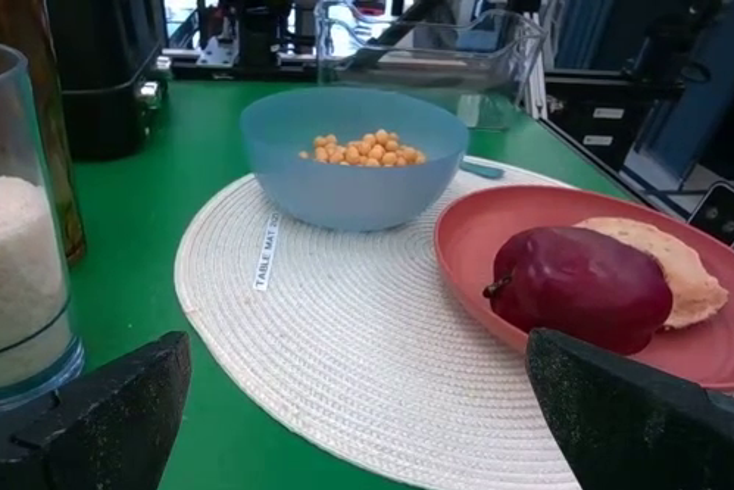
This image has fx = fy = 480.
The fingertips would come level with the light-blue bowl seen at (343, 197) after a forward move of 8 inches.
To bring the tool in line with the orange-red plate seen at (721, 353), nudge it right.
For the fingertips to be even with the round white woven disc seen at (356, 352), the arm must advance 5 inches.
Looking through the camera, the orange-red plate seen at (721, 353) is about 10 inches away.
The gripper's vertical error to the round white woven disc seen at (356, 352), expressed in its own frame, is 3 inches down.
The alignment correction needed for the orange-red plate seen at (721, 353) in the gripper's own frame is 8 inches right and 3 inches down.
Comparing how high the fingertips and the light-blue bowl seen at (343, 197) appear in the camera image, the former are lower.
